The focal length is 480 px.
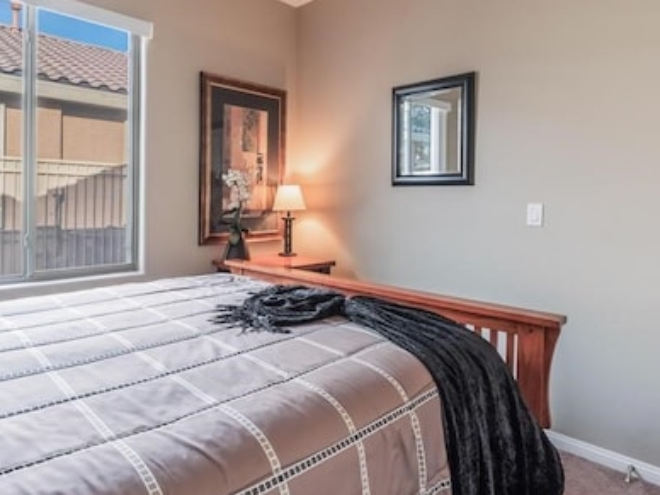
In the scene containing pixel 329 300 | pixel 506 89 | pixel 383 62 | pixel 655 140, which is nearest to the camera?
pixel 329 300

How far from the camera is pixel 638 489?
2.32m

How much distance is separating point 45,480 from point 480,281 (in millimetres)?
2506

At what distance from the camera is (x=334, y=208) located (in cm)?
363

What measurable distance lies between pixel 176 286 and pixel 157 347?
0.86 meters

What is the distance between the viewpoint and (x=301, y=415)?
3.36 feet

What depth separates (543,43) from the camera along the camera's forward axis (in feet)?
8.36

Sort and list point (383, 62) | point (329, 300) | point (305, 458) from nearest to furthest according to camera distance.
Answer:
point (305, 458), point (329, 300), point (383, 62)

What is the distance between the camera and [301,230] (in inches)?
153

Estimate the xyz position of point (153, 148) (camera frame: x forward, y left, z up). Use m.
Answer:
(2.97, 1.14, 0.64)

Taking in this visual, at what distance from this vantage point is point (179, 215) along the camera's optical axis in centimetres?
316

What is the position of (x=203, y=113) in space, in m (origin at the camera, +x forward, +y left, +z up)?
(3.19, 0.88, 0.93)

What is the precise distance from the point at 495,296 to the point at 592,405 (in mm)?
671

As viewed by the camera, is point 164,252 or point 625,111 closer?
point 625,111

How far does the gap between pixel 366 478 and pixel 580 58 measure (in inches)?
90.6

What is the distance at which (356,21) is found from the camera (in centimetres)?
338

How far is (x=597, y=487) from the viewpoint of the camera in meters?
2.32

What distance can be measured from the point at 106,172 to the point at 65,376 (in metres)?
2.06

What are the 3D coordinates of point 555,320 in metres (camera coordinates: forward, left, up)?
(1.67, -0.73, -0.23)

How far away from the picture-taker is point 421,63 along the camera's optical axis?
120 inches

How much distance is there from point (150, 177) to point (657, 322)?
2.81 m

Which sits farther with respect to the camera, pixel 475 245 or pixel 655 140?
pixel 475 245
